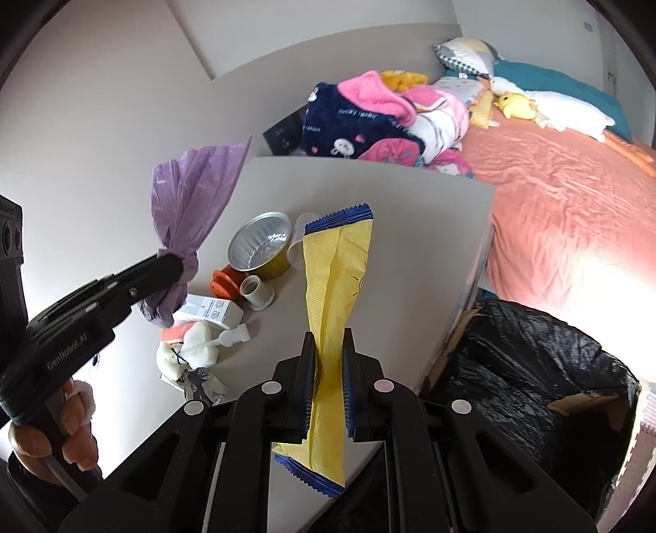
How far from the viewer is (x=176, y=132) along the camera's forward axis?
0.358m

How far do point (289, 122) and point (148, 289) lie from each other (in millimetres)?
573

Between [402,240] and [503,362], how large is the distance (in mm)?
263

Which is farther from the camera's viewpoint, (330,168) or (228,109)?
(228,109)

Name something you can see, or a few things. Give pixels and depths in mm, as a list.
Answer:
- worktop (410,230): 251 mm
- yellow wrapper (334,287): 114 mm

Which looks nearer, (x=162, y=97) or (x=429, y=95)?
(x=162, y=97)

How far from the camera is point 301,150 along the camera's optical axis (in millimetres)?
595

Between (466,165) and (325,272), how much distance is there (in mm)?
656

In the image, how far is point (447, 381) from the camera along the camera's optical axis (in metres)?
0.346

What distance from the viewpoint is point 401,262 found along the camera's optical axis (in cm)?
23.4

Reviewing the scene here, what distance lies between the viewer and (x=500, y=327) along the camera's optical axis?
264 millimetres

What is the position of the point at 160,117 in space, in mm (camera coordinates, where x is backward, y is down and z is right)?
(-316, -294, -312)

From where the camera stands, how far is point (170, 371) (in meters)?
0.210

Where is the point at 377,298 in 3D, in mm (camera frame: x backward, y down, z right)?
(-221, 20, 43)

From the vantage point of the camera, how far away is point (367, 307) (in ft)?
0.720

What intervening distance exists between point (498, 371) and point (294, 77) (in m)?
0.778

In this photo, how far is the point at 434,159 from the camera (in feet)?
1.933

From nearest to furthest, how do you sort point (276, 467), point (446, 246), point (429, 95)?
point (276, 467), point (446, 246), point (429, 95)
